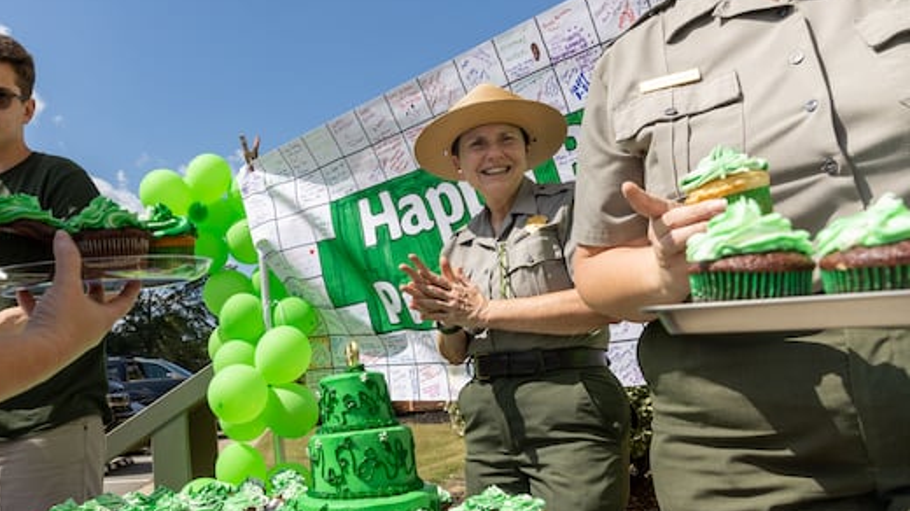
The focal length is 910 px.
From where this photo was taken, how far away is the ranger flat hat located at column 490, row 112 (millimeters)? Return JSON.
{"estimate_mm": 1921}
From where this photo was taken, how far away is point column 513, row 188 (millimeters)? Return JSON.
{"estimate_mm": 1912}
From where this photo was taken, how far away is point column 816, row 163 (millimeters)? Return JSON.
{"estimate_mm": 1001}
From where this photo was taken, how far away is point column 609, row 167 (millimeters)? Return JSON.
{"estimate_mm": 1165}
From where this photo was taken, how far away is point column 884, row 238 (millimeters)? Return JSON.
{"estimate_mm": 860}
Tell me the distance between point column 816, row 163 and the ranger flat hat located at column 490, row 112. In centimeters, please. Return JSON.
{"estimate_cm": 99.4}
